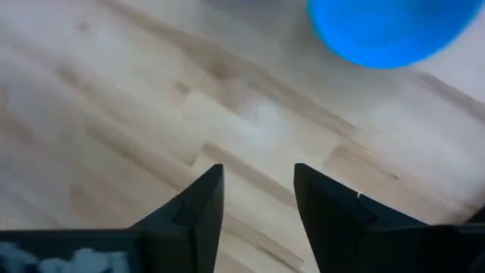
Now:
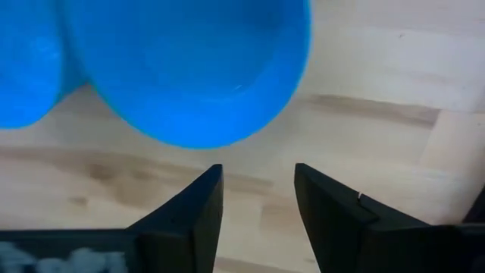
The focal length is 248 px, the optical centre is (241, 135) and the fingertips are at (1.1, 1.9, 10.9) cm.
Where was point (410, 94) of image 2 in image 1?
out of view
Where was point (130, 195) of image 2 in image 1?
[234, 100]
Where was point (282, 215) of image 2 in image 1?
[351, 162]
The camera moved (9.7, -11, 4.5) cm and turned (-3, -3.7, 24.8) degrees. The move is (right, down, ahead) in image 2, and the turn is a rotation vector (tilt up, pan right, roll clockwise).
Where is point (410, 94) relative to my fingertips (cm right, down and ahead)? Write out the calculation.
In image 1: out of view, so can't triangulate
Depth by eye ≈ 15.6 cm
Right of the camera ≈ 10.8 cm
Down from the camera ≈ -2.6 cm
From the fingertips = (right, down, depth) − fingertips = (10.8, -2.6, 15.6) − (1.1, 1.9, 10.9) = (9.7, -4.5, 4.7) cm
Between the fingers? no
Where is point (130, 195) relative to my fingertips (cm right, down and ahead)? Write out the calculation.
In image 1: (234, 100)
Lens distortion: small
With the camera's turn undone = (234, 100) rotated by (3, 3.7, -24.8) degrees = (233, 90)
Shift in y = 90 − 195 = -105 px
Pixels from centre = 90 − 135 = -45 px
Depth = (focal length × move down − pixels from centre × move ahead) ÷ shift = (248 × (-11) − (-45) × 4.5) ÷ (-105) = (-2728 − (-202.5)) ÷ (-105) = -2525.5 ÷ (-105) = 24.1 cm
Right of the camera = (x − centre x) × depth ÷ focal length = (130 − 241) × 24.1 ÷ 248 = -10.8 cm
Down from the camera = (y − centre y) × depth ÷ focal length = (195 − 135) × 24.1 ÷ 248 = 5.8 cm
From the fingertips = (right, down, depth) − fingertips = (-10.8, 5.8, 24.1) − (1.1, 1.9, 10.9) = (-11.9, 3.9, 13.2) cm
Between the fingers? no
